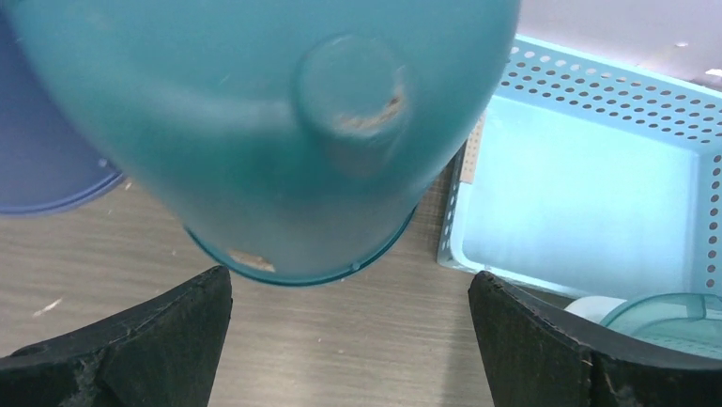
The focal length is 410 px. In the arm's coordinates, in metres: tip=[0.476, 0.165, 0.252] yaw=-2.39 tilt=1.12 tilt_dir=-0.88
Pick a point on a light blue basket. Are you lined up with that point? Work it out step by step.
Light blue basket: at (598, 211)
Where the gripper would land, going straight down: (324, 310)
Error right in the image ~ 0.280 m
Error up in the image ~ 0.099 m
Image right, in the arm's axes = (cos(yaw), sin(yaw)) = (cos(-2.39), sin(-2.39)) = (-0.731, -0.683)
Image up, in the arm's axes = (-sin(yaw), cos(yaw)) = (0.683, -0.731)
Move = error right * image right + error up * image up = 0.280 * (-0.731, -0.683) + 0.099 * (0.683, -0.731) = (-0.137, -0.264) m
New position = tip + move = (0.476, 0.165) + (-0.137, -0.264) = (0.339, -0.099) m
Distance to move = sqrt((-0.137)**2 + (-0.264)**2) = 0.297 m
Lined up (within 0.02 m)? 0.297 >= 0.02, so no
